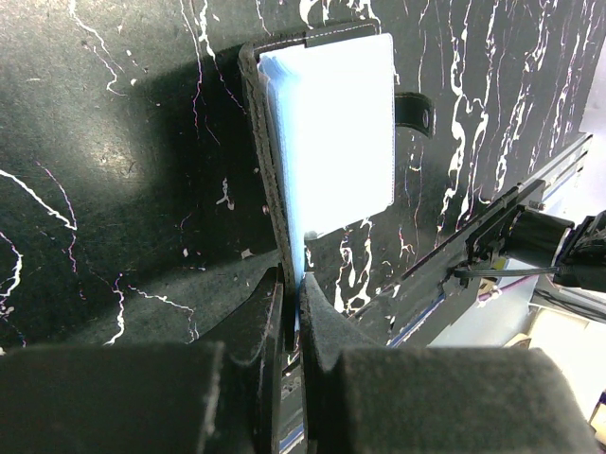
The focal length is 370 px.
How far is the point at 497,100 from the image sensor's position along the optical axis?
32.9 centimetres

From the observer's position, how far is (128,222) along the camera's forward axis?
0.14 metres

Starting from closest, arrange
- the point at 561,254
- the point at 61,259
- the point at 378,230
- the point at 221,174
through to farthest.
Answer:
the point at 61,259
the point at 221,174
the point at 378,230
the point at 561,254

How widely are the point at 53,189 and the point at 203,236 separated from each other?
6.2cm

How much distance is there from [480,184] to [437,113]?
130 millimetres

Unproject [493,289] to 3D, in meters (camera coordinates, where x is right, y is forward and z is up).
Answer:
(0.266, 0.496, -0.081)

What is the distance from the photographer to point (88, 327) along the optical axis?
0.478 feet

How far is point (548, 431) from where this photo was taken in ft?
0.10

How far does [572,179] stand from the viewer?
0.61m

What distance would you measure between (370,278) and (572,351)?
71.1 centimetres

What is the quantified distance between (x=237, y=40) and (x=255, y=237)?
0.09 metres

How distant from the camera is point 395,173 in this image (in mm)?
256

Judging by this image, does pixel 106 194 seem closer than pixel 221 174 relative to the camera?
Yes

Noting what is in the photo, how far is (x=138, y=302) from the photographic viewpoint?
0.16m

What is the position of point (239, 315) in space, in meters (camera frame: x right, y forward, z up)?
(-0.015, 0.097, -0.022)

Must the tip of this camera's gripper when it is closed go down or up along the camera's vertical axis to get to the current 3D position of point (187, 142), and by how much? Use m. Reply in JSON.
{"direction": "up", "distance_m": 0.054}

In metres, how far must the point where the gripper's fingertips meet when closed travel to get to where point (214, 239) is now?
0.05

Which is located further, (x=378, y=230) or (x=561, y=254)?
(x=561, y=254)

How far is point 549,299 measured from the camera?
0.72 metres

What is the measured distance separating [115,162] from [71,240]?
0.03m

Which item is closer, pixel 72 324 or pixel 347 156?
pixel 72 324

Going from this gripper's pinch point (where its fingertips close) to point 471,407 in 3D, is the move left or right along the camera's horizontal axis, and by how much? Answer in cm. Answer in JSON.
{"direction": "right", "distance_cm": 1.6}

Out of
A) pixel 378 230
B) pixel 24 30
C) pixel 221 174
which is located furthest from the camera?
pixel 378 230

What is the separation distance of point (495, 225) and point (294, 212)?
37.9cm

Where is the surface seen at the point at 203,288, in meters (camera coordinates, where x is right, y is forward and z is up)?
(-0.045, 0.178, -0.028)

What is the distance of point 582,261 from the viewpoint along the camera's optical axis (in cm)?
36.6

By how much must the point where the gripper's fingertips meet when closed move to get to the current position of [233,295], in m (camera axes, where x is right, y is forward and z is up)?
(-0.031, 0.043, -0.015)
